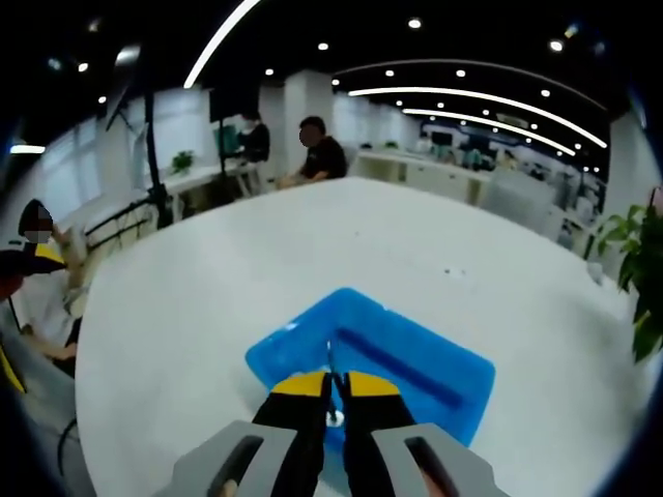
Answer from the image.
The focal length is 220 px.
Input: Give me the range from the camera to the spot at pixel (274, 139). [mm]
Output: 3717 millimetres
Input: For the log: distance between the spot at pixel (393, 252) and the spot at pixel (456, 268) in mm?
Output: 122 millimetres
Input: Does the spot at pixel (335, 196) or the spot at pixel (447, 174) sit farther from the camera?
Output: The spot at pixel (447, 174)
